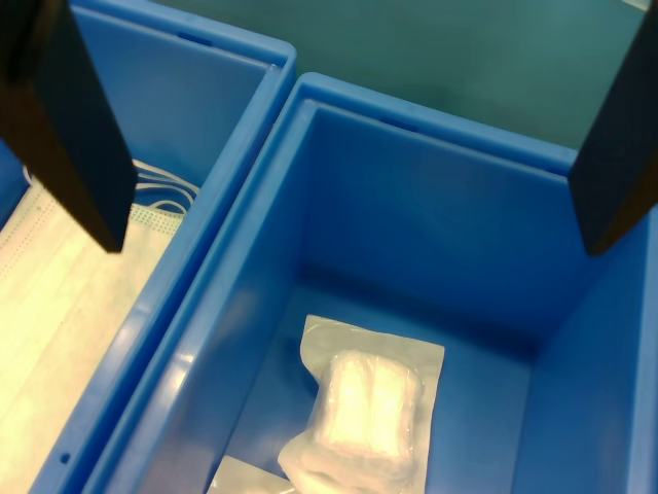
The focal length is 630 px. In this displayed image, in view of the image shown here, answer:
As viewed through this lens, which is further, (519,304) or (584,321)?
(519,304)

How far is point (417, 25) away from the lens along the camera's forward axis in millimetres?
332

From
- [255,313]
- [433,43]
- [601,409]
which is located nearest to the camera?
[601,409]

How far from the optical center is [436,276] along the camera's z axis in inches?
12.36

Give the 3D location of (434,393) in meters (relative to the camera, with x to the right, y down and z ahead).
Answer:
(0.050, 0.073, 0.314)

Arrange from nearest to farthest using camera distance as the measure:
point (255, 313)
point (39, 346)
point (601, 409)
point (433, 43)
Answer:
point (601, 409) < point (255, 313) < point (39, 346) < point (433, 43)

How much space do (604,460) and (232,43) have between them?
0.204 metres

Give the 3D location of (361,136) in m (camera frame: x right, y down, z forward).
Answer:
(0.012, -0.044, 0.253)

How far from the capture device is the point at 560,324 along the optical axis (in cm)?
30.2

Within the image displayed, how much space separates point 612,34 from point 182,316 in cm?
27.3

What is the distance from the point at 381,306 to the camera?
1.104ft

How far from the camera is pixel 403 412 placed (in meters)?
0.285

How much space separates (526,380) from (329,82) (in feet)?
0.593

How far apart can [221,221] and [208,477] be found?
0.122 m

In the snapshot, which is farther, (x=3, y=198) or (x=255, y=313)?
(x=3, y=198)

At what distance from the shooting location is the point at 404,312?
0.336m

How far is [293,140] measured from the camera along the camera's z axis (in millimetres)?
242

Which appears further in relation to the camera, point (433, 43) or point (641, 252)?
point (433, 43)

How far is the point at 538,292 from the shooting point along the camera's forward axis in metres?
0.298

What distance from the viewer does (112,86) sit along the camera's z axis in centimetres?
29.7

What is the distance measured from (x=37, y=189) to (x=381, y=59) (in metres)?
0.198

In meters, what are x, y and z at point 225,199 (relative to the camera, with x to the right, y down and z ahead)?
(-0.036, -0.016, 0.217)

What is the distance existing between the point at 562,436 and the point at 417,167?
0.398 feet
